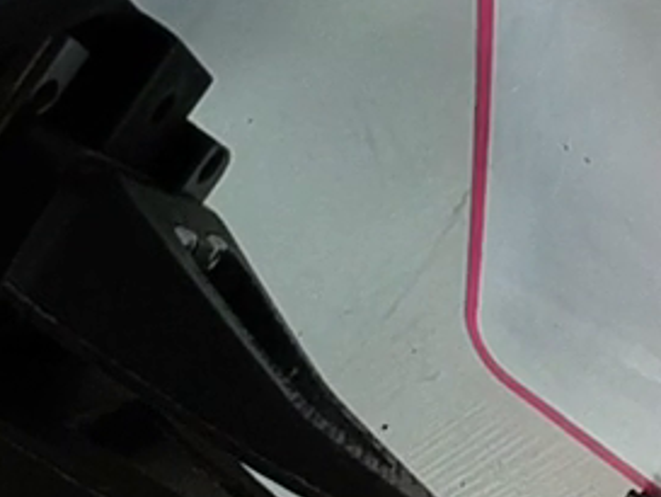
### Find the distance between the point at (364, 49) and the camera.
It's 476 millimetres away.

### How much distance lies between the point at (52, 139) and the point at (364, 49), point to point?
The distance is about 380 millimetres.

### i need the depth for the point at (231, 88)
Around 523 millimetres.

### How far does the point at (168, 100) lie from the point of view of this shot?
Looks like 144 millimetres.

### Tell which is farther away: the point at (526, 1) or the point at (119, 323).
The point at (526, 1), it's more distant.

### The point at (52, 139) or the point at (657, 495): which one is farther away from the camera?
Probably the point at (657, 495).

